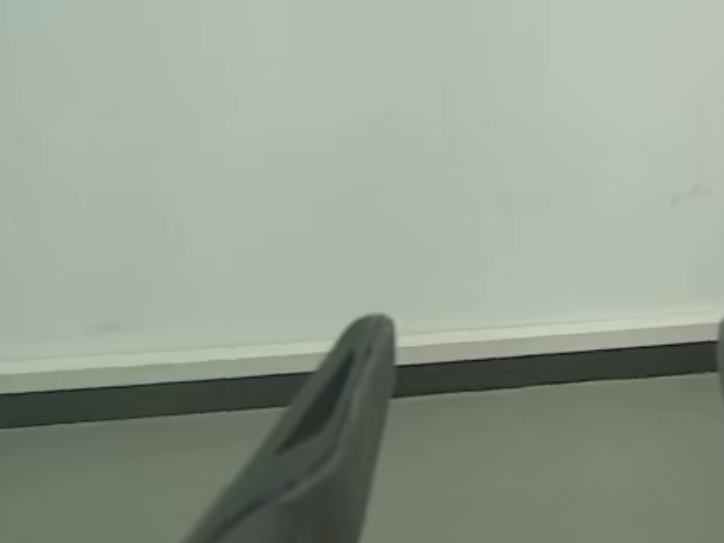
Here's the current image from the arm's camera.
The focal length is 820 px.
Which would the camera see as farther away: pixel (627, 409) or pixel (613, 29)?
Pixel (627, 409).
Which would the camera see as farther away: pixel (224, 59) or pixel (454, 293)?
Pixel (454, 293).
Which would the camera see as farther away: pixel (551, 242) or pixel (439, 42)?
Pixel (551, 242).
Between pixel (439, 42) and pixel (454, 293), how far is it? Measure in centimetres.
21.7 cm.
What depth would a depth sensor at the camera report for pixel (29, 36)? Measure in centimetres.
59.5 cm.
